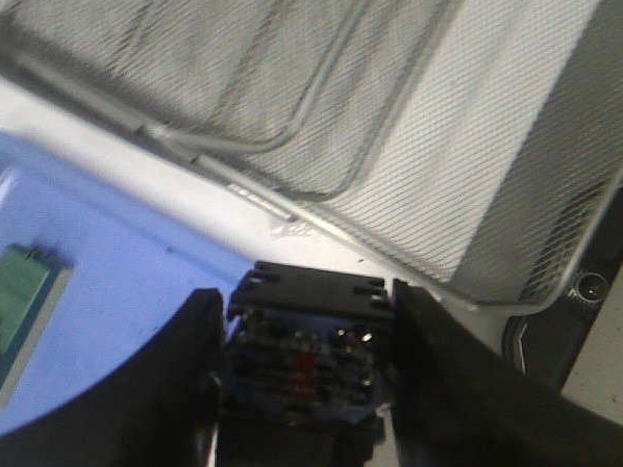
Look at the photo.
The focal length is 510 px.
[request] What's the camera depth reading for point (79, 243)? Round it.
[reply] 41cm
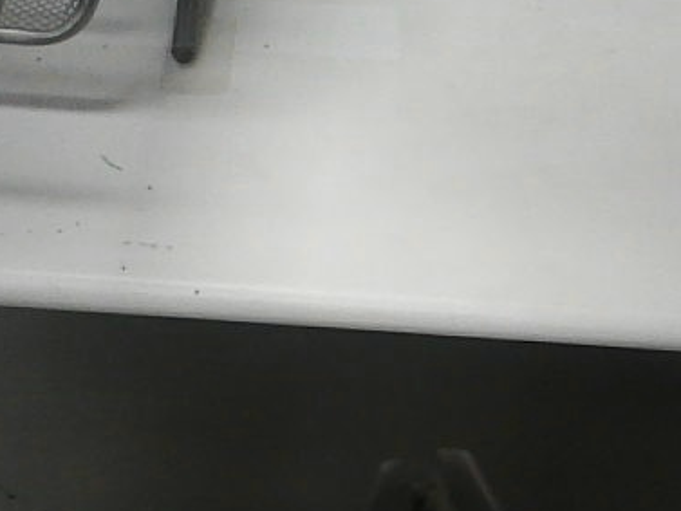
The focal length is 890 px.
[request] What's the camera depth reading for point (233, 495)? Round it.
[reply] 103cm
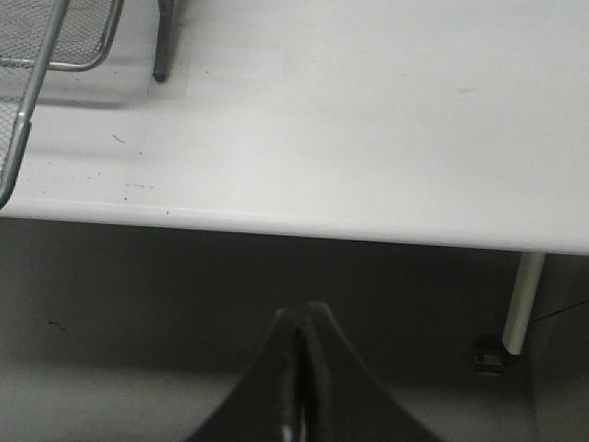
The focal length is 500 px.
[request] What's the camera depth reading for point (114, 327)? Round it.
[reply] 103cm
